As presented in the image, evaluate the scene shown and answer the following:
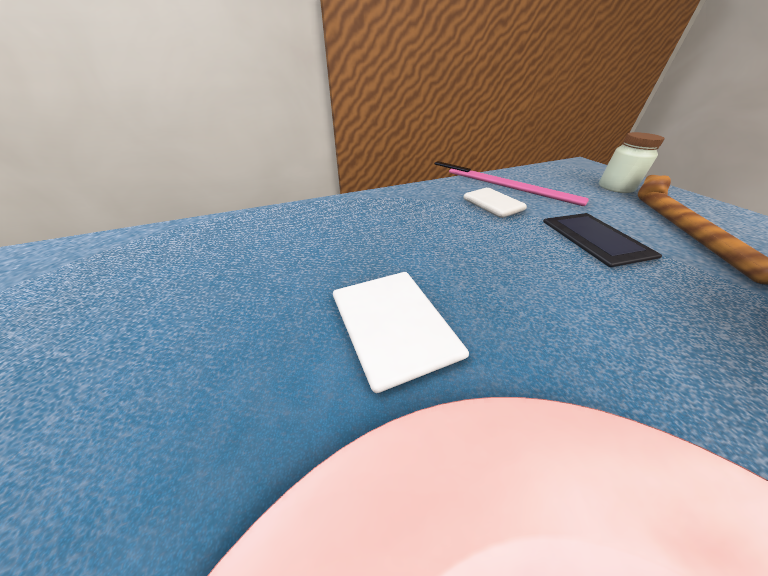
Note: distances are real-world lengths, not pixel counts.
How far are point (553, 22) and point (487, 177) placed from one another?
3.270 ft

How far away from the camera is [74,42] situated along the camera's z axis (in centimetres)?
74.2

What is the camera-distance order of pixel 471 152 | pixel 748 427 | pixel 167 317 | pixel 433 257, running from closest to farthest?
1. pixel 748 427
2. pixel 167 317
3. pixel 433 257
4. pixel 471 152

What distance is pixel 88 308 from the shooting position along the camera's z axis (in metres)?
0.403

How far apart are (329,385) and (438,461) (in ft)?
0.459

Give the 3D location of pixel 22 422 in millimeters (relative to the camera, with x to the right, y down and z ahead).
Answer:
(-374, 139, 281)

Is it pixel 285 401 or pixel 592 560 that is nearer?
pixel 592 560

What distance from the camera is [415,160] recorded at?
1.309 m

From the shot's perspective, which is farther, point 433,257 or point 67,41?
point 67,41

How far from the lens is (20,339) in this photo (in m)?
0.360

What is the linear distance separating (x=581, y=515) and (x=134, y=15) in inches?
53.94

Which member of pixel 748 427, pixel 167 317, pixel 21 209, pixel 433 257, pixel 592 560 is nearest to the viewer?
pixel 592 560

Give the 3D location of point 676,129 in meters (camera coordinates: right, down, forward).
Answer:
(1.976, -1.071, 1.837)

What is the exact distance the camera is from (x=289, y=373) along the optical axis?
1.067 feet

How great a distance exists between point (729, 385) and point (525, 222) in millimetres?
403

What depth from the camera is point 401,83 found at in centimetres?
108.4

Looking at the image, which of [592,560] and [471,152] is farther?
[471,152]

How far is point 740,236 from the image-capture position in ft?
1.876

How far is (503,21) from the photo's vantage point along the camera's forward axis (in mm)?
1090

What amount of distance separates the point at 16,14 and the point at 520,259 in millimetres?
1348

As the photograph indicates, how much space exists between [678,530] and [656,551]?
0.089 ft

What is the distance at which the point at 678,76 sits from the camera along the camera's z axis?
176.8 cm

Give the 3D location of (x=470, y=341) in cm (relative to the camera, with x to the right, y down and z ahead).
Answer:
(11.5, 7.1, 36.2)
